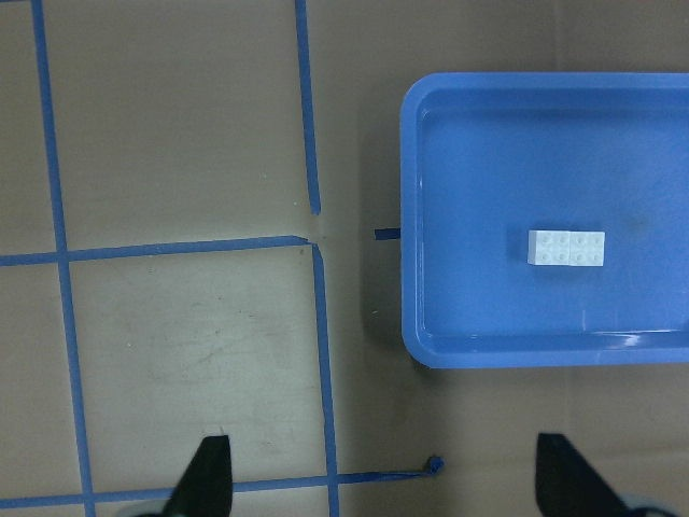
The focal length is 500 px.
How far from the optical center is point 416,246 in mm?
452

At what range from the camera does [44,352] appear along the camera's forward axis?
0.481 meters

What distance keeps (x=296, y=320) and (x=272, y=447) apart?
0.130 meters

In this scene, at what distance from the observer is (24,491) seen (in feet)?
1.609

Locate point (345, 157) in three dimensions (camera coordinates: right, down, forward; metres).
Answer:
(-0.004, -0.095, 0.475)

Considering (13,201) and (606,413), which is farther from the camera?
(606,413)

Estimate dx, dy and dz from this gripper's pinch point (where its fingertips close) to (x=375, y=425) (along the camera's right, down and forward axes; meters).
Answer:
(0.014, 0.109, 0.335)

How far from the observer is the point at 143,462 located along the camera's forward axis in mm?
492

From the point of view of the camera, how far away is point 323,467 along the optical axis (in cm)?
49.7

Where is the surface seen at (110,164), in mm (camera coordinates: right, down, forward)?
(-225, -88, 470)

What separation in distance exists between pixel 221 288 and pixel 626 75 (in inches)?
16.48

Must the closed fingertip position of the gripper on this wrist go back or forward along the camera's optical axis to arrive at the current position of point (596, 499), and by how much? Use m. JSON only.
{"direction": "back", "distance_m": 0.050}

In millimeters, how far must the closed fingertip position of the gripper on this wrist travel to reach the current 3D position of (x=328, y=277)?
327

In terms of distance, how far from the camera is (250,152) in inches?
18.60

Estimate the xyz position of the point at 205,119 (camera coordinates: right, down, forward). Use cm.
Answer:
(-13.6, -13.1, 46.9)

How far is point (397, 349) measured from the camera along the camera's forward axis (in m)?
0.490

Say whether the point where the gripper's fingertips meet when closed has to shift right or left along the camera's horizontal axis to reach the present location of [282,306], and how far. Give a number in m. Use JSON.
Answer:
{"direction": "left", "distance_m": 0.077}

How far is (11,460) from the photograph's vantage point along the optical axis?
488 millimetres

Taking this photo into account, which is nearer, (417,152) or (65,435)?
(417,152)

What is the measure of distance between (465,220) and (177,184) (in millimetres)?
278

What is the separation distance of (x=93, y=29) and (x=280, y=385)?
37.8 centimetres

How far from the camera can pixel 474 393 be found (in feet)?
1.625

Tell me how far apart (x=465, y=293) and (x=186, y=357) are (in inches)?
10.98

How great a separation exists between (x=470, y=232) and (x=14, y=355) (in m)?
0.458
